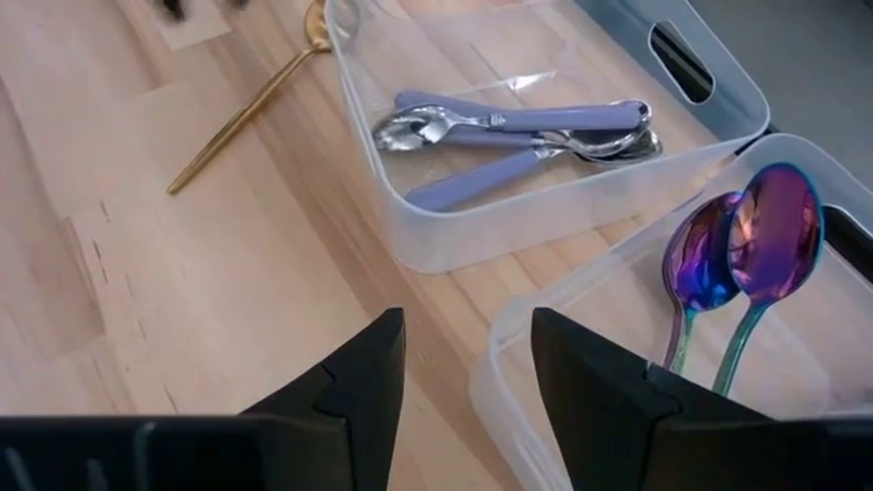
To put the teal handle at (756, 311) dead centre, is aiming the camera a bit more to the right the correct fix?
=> yes
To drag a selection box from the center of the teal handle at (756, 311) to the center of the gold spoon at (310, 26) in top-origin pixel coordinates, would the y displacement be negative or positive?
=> negative
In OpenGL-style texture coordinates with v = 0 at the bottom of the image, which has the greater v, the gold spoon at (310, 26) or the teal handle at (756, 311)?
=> the gold spoon
